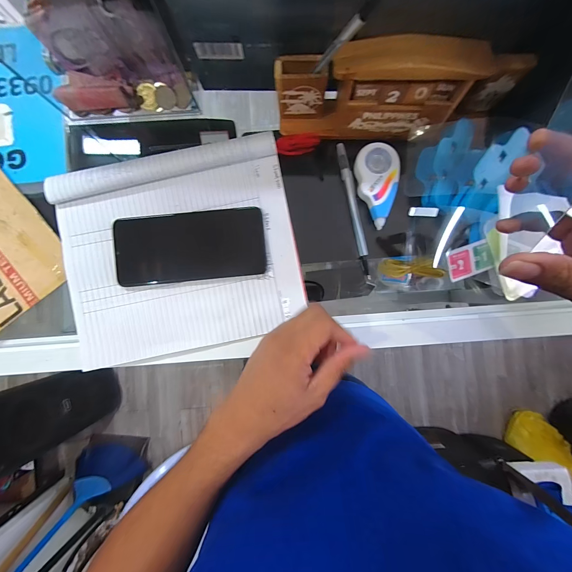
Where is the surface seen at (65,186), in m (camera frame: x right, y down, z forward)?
(-0.232, -0.105, 0.284)

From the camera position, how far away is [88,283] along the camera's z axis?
293 mm

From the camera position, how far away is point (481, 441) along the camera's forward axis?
122.1 cm

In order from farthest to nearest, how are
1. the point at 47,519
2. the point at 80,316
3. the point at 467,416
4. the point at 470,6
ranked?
the point at 467,416 > the point at 47,519 > the point at 80,316 > the point at 470,6

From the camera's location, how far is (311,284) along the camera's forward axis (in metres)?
0.636

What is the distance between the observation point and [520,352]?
140.2 cm

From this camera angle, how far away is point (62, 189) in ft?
0.934

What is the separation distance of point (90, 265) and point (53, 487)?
5.011ft

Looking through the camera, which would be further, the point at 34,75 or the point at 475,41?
the point at 34,75

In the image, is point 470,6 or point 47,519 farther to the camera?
point 47,519

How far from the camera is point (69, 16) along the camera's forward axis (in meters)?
0.242

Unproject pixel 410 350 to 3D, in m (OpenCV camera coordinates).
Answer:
(0.618, 0.320, 1.336)

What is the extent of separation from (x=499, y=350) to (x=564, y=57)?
151.5cm

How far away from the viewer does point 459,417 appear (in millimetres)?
1334

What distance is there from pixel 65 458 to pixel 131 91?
167.6 centimetres

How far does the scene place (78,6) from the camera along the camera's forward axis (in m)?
0.235

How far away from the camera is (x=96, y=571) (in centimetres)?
24.5

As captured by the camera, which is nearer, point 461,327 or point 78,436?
point 461,327

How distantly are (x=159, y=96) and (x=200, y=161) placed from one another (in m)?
0.090

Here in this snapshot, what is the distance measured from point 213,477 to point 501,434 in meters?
1.621

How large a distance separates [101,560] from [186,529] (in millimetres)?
89

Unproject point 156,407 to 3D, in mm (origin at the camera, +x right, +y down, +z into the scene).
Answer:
(-646, 608, 1352)

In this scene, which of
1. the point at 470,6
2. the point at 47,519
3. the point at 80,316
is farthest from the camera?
the point at 47,519
